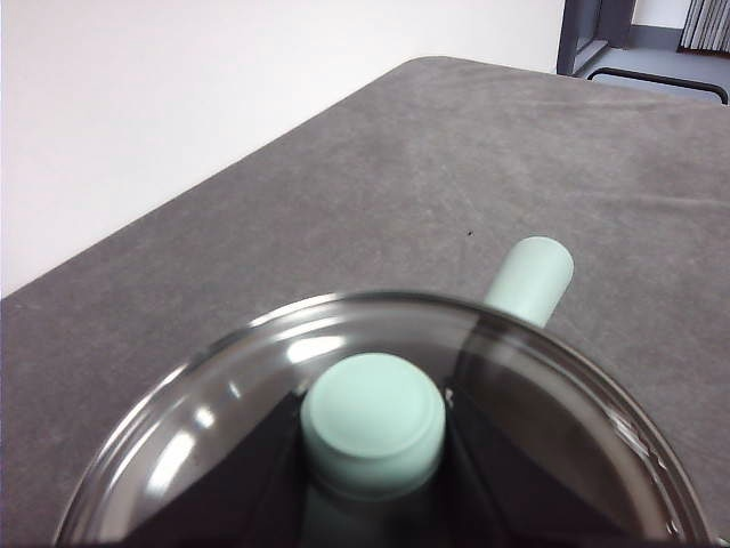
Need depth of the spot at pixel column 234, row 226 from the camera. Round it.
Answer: 0.49 m
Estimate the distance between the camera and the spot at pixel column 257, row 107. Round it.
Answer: 0.59 m
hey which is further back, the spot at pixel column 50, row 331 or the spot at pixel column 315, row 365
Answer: the spot at pixel column 50, row 331
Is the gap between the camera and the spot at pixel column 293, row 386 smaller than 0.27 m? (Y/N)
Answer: Y
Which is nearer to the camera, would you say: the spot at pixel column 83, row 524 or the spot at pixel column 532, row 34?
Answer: the spot at pixel column 83, row 524
